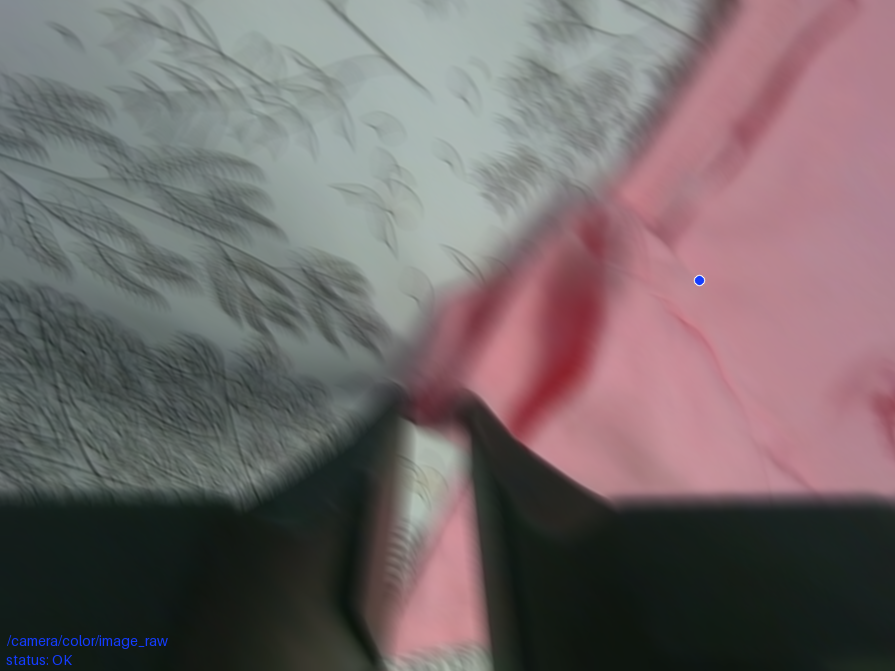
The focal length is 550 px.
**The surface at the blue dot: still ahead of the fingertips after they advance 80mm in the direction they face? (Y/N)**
N

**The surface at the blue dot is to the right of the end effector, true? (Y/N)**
Y

